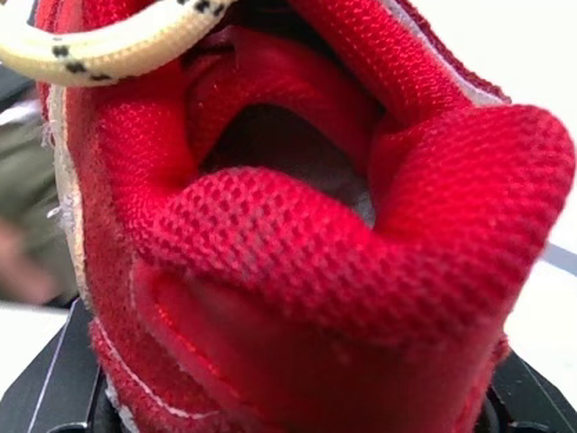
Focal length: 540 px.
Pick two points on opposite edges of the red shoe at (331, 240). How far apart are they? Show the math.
Actual span ≈ 5.7 cm
Edges: (101, 362), (558, 122)
Span in pixels = √((558 − 101)² + (362 − 122)²) = 516 px
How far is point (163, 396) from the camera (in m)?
0.06
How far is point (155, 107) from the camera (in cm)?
6.0
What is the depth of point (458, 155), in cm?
5.6
